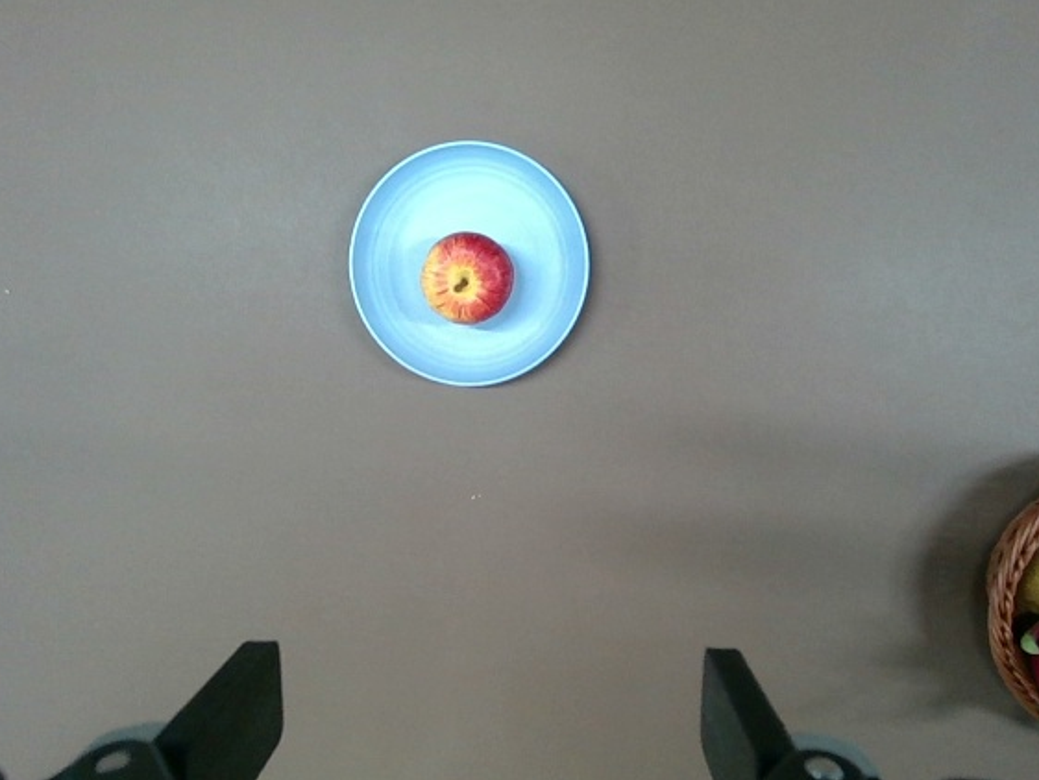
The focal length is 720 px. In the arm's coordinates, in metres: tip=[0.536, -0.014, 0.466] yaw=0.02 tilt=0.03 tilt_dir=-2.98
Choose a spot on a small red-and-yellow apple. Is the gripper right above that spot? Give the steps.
Small red-and-yellow apple: at (468, 276)
Where the gripper would land: (544, 439)
Offset right in the image ~ -0.054 m
Offset up in the image ~ 0.135 m
Image right, in the arm's axes = (cos(yaw), sin(yaw)) = (cos(0.02), sin(0.02)) = (1.000, 0.020)
Image up, in the arm's axes = (-sin(yaw), cos(yaw)) = (-0.020, 1.000)
Move = offset right * image right + offset up * image up = -0.054 * (1.000, 0.020) + 0.135 * (-0.020, 1.000) = (-0.057, 0.134) m
Target = tip + move = (0.536, -0.014) + (-0.057, 0.134) = (0.479, 0.120) m
Length of the move = sqrt((-0.057)**2 + 0.134**2) = 0.146 m
Lined up (within 0.02 m)? 0.146 >= 0.02, so no
